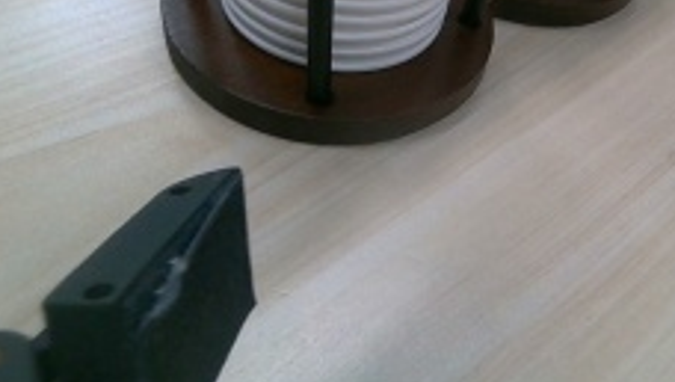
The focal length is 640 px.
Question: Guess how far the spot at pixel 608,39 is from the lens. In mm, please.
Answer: Roughly 233 mm from the viewpoint.

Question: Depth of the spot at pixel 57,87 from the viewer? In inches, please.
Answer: It's 7.6 in away.

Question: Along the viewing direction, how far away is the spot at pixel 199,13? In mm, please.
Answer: I'd say 202 mm.

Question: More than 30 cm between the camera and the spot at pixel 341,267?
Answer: No.

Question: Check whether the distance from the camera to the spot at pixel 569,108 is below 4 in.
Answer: No.

